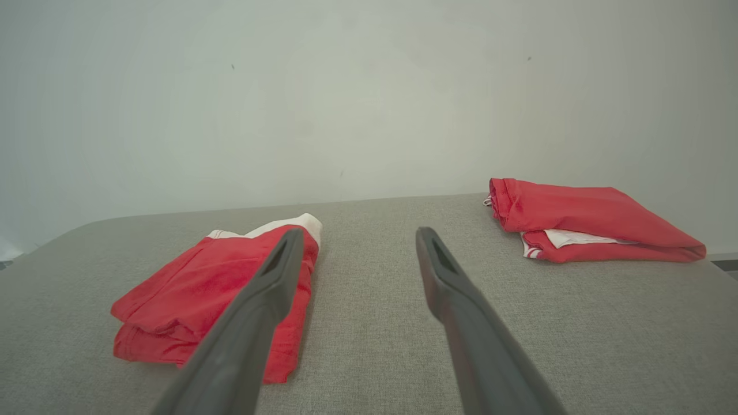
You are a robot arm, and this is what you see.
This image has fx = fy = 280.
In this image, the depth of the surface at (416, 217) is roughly 42.7 centimetres.
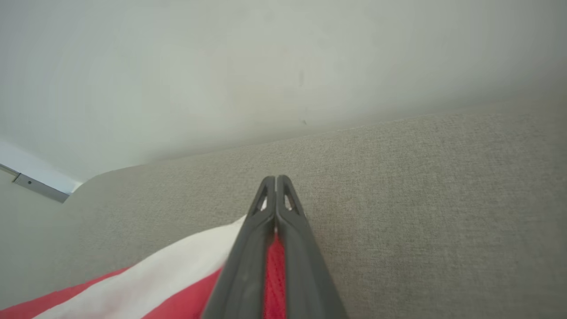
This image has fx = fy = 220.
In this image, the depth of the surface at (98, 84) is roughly 40.6 centimetres.
